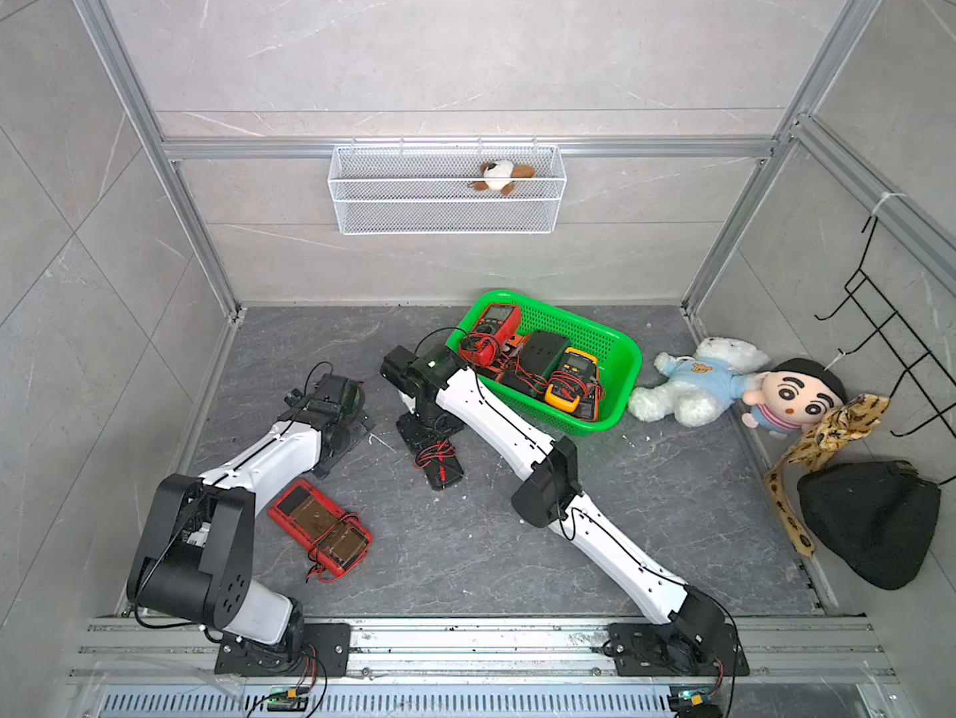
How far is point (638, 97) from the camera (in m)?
0.88
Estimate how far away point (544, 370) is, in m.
1.00
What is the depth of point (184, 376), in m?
1.05
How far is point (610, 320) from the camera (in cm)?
120.1
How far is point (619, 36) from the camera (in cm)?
80.1
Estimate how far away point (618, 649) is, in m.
0.75
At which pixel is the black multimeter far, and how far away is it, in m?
(541, 352), 1.034 m
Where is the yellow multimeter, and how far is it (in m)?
(576, 388), 0.957 m
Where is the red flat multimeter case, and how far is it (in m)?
(336, 539), 0.821 m
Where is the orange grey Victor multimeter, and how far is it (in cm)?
(591, 395), 99.6 cm
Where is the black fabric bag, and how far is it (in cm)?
(882, 517), 67.1 cm
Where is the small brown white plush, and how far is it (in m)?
(496, 175), 0.882 m
